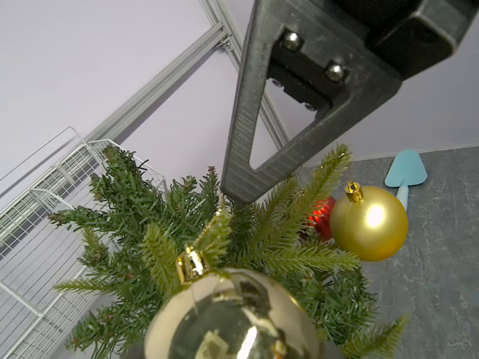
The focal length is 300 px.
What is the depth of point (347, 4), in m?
0.105
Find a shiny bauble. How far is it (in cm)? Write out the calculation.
Location: (368, 214)
Edges: (353, 253), (386, 191)
Apparent span = sqrt((386 - 353)^2 + (253 - 191)^2) = 70 px
Real span: about 5.1 cm
Depth = focal length * real span / apparent span = 300 * 5.1 / 70 = 21.9 cm
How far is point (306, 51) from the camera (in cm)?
11.0
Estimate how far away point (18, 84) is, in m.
0.457
